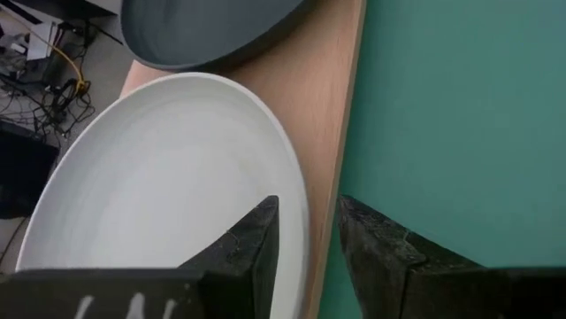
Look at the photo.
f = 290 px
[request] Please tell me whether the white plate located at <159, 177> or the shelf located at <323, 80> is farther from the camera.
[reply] The white plate.
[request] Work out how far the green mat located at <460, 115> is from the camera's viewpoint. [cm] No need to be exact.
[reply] Roughly 17 cm.
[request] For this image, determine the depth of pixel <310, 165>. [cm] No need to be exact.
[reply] Roughly 15 cm.
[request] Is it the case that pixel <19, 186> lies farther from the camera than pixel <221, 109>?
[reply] Yep.
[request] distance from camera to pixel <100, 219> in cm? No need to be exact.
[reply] Roughly 20 cm.
